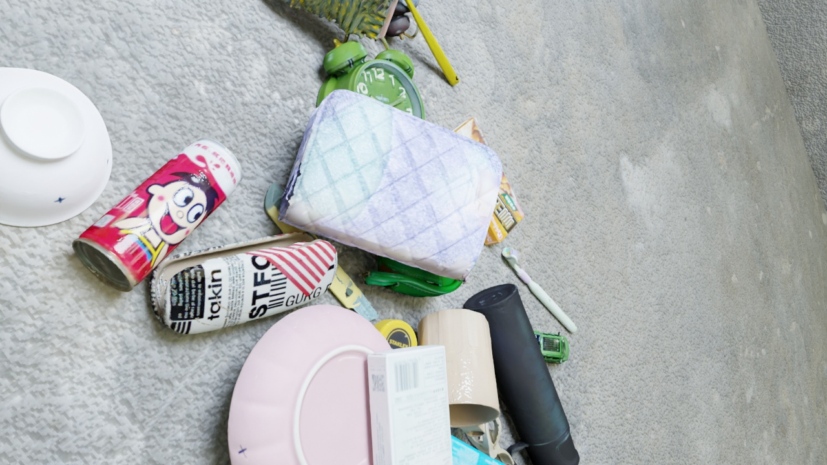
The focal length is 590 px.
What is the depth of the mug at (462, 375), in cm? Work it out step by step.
Edges: (450, 309), (467, 426)
Physical span across the view ≈ 12.9 cm
Span in pixels = √((467 − 450)² + (426 − 309)²) = 118 px
Distance = focal length × physical span ÷ span in pixels = 590 × 12.9 ÷ 118 = 64.5 cm
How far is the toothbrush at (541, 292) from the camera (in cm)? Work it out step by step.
Edges: (504, 248), (573, 333)
Physical span across the view ≈ 15.5 cm
Span in pixels = √((573 − 504)² + (333 − 248)²) = 109 px
Distance = focal length × physical span ÷ span in pixels = 590 × 15.5 ÷ 109 = 83.9 cm
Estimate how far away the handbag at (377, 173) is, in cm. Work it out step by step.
Edges: (297, 152), (491, 217)
Physical span across the view ≈ 19.7 cm
Span in pixels = √((491 − 297)² + (217 − 152)²) = 205 px
Distance = focal length × physical span ÷ span in pixels = 590 × 19.7 ÷ 205 = 56.7 cm
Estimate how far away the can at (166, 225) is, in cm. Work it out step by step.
Edges: (92, 273), (231, 152)
Physical span across the view ≈ 14.5 cm
Span in pixels = √((231 − 92)² + (273 − 152)²) = 184 px
Distance = focal length × physical span ÷ span in pixels = 590 × 14.5 ÷ 184 = 46.5 cm
